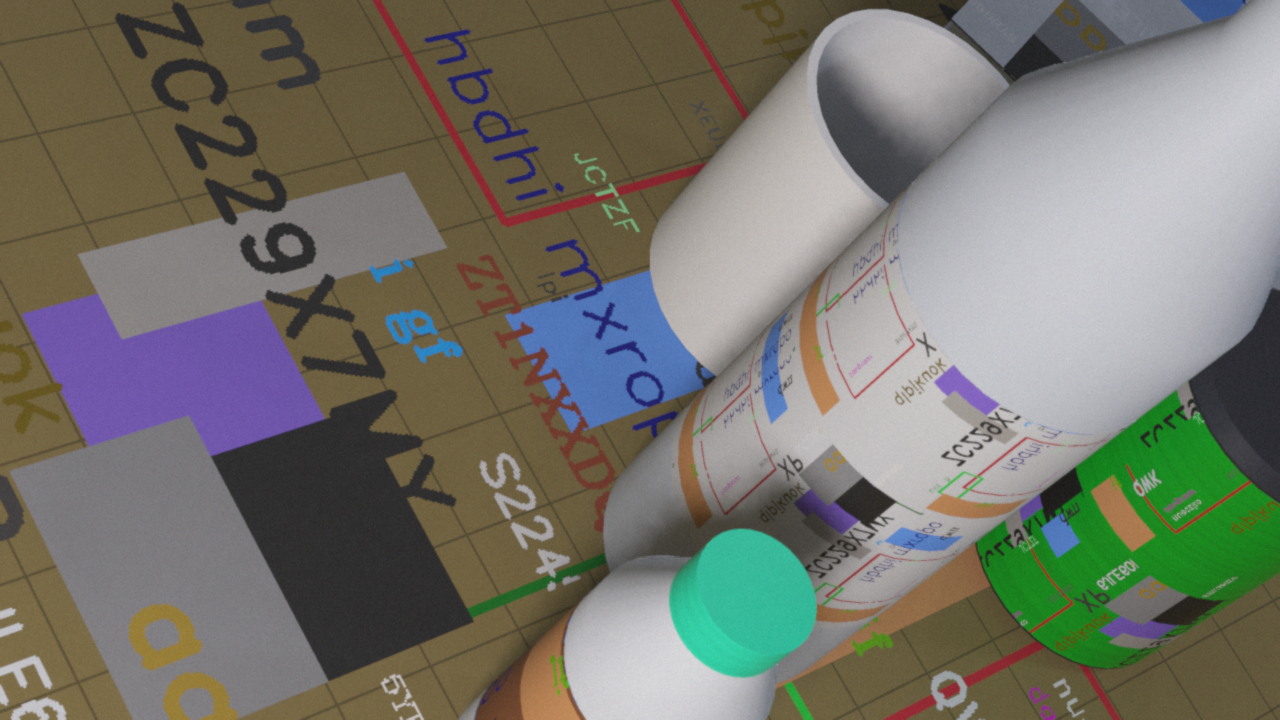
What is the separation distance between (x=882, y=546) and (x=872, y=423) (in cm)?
4.2

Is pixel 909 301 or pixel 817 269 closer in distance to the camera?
pixel 909 301

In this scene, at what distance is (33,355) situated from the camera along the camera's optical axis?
0.589m

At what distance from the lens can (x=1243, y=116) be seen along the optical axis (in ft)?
1.553

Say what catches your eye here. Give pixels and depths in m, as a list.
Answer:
- bottle (667, 640): 0.516 m

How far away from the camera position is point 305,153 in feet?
2.171

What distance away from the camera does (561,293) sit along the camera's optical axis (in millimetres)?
680

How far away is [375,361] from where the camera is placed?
637 millimetres

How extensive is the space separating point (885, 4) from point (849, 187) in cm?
20.6

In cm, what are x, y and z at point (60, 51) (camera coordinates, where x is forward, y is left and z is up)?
(64.0, 15.8, 8.4)

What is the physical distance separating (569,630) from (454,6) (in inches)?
9.82

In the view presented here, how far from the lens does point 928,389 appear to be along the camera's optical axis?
531 mm

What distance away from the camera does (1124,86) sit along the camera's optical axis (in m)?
0.490

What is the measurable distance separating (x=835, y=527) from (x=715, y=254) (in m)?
0.124

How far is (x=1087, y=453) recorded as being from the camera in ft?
1.795

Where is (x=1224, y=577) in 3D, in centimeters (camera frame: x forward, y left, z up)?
(65.1, -16.2, -6.0)

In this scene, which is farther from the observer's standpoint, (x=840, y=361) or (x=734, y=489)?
(x=734, y=489)

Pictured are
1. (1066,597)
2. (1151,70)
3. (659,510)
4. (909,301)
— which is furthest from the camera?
(1066,597)
